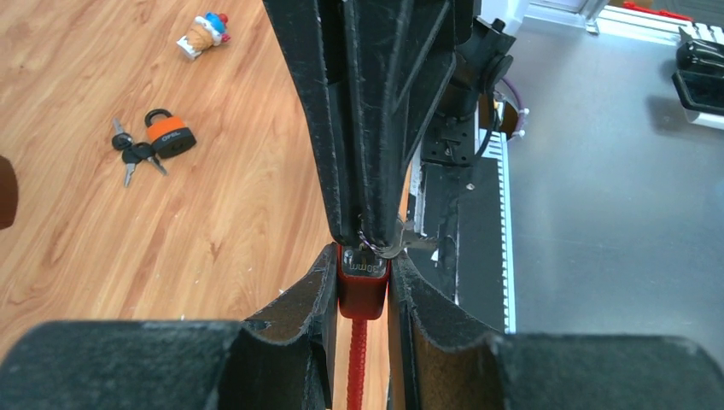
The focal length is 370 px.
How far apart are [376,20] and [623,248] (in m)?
0.494

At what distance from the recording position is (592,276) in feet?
1.416

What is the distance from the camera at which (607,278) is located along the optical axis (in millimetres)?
432

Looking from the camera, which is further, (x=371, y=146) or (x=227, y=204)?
(x=227, y=204)

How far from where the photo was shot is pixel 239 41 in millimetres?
546

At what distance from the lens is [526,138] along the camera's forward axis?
520 mm

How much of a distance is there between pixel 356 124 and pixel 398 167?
0.87 inches

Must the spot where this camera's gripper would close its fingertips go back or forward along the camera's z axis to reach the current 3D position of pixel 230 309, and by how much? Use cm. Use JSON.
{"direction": "forward", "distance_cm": 22.2}

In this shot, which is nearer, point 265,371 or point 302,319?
point 265,371

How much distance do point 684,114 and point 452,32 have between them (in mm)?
660

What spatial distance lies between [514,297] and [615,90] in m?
0.414

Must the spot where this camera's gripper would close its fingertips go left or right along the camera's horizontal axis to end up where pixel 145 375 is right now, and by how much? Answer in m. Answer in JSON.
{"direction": "left", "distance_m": 0.018}

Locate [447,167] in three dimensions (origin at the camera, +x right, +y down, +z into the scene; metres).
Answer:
(0.103, -0.053, 0.480)

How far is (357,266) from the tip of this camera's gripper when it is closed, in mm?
38

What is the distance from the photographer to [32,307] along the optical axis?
35.1cm

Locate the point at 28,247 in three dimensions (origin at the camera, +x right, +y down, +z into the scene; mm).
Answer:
(-351, 40, 377)

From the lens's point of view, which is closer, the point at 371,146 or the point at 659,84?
the point at 371,146

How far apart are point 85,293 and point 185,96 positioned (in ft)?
0.878

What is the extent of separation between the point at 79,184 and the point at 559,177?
590 millimetres

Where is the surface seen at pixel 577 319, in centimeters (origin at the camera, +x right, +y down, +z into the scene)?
(23.1, 12.4, 40.5)

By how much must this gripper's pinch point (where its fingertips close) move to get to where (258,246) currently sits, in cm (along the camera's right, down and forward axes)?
(-12.0, 2.4, 25.5)

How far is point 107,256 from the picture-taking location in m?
0.381

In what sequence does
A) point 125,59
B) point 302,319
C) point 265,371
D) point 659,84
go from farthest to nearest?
point 659,84 > point 125,59 > point 302,319 > point 265,371

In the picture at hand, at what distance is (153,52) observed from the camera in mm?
517

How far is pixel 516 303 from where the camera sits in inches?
16.01

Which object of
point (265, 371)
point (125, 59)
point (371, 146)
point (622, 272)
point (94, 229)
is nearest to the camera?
point (265, 371)

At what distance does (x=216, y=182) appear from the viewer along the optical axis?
435 mm
